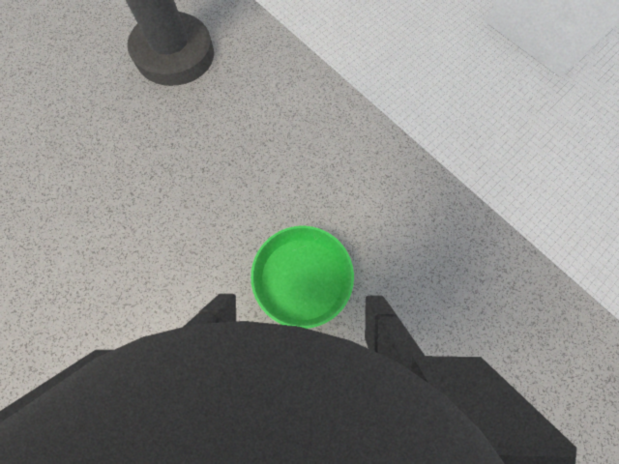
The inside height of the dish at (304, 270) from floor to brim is 0.023 m.
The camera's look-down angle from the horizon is 73 deg.
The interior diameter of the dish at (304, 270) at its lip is 0.083 m.
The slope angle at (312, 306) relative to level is 0 deg.
